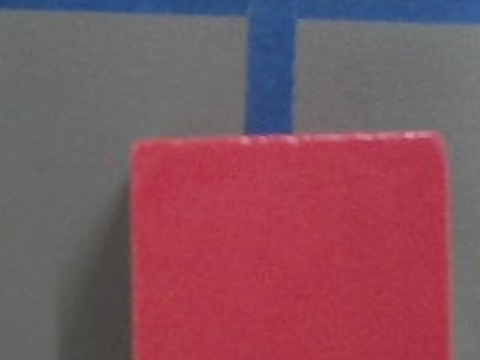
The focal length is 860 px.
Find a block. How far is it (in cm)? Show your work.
Position in the image: (292, 252)
Edges: (133, 303), (447, 295)
Span in pixels = √((447 - 133)² + (303 - 295)²) = 314 px
True span ≈ 4.9 cm
Distance = focal length · true span / span in pixels = 860 · 4.9 / 314 = 13.4 cm
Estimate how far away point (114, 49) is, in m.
0.180
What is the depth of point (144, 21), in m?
0.179
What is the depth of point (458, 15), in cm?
17.9
